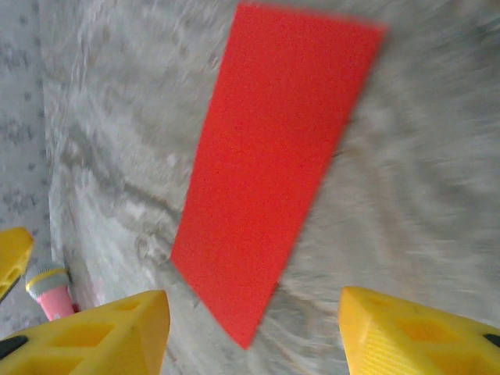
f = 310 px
<question>What would it take, sideways and vertically, for the arm to point at the red paper located at (295,66)?
(1) right 22 mm, down 61 mm
(2) left 22 mm, down 61 mm
(3) left 22 mm, up 61 mm
(4) right 22 mm, up 61 mm</question>
<answer>(4) right 22 mm, up 61 mm</answer>
<question>How far in front of the end effector tip, along its axis, is the red paper located at (295,66)?
(1) 26 mm
(2) 51 mm
(3) 100 mm
(4) 193 mm</question>
<answer>(3) 100 mm</answer>
